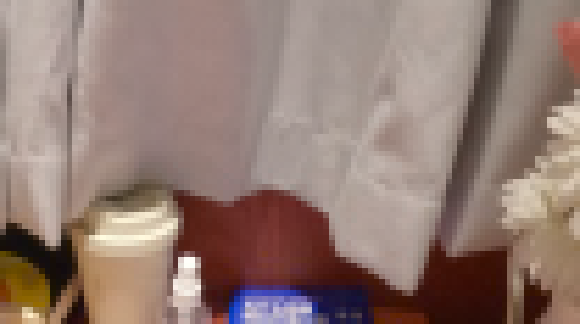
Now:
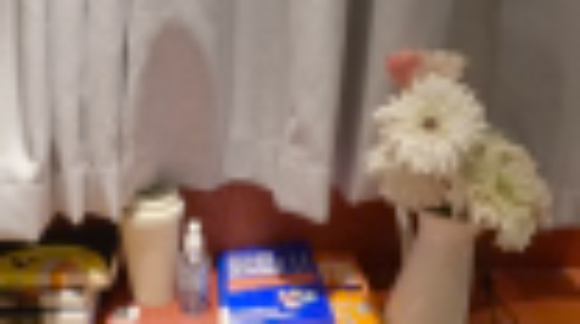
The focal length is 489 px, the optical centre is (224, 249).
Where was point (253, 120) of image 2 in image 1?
[311, 98]
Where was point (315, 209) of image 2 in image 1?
[401, 268]
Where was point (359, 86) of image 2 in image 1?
[497, 71]
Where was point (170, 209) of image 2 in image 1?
[155, 229]
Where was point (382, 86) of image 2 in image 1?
[532, 77]
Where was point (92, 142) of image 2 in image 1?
[13, 107]
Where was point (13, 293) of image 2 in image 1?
out of view
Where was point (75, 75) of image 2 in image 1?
out of view
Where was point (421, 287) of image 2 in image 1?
out of view
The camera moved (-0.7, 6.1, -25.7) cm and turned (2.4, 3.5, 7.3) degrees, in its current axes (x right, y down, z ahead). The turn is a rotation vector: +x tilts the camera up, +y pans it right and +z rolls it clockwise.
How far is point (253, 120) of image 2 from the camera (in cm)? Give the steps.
Match in image 1: (311, 98)
Lens distortion: too large to triangulate
Estimated depth: about 66.5 cm
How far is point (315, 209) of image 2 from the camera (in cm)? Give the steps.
Match in image 1: (401, 268)
Lens distortion: too large to triangulate
Estimated depth: about 57.7 cm
